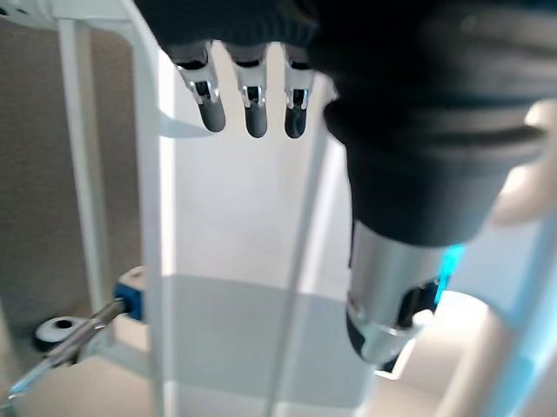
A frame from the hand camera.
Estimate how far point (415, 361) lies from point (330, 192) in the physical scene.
approximately 15.2 centimeters
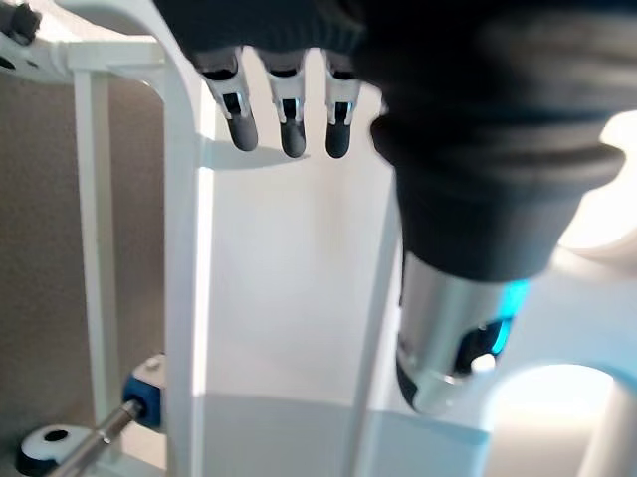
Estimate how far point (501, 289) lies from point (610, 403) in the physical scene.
approximately 16.1 centimeters
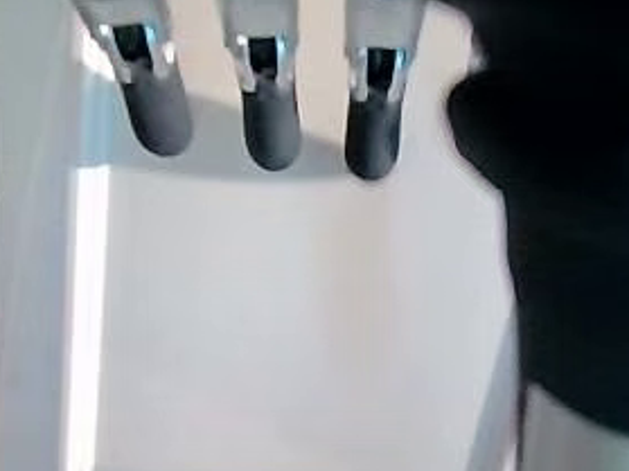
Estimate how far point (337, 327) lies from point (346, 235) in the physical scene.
approximately 2.3 centimeters
